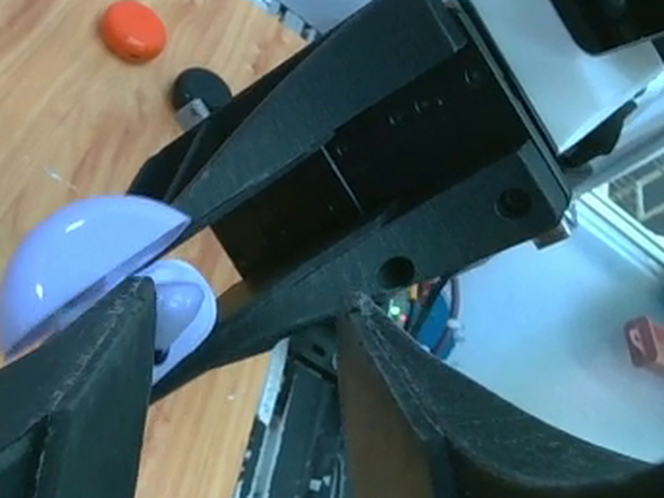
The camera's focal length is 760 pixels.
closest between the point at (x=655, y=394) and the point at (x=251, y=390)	point at (x=251, y=390)
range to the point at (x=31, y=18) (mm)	493
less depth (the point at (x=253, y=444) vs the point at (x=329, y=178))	point at (x=329, y=178)
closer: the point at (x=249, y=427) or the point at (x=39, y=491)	point at (x=39, y=491)
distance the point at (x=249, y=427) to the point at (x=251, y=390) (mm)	23
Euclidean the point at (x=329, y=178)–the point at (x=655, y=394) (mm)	671
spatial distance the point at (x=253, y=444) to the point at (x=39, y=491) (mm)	394
